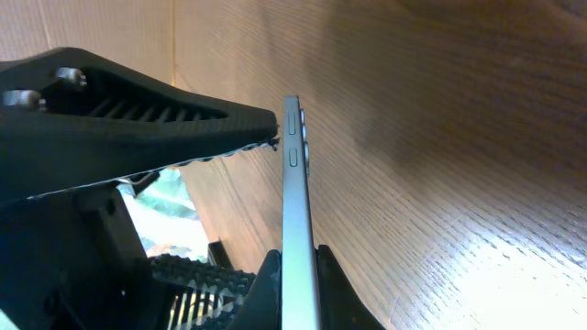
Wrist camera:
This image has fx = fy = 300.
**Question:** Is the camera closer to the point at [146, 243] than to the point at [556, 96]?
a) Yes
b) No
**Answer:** b

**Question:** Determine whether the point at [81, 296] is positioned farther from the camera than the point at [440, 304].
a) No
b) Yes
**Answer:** a

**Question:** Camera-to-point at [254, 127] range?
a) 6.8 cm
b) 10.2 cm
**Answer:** b

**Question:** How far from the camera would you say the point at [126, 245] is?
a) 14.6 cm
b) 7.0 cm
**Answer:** a

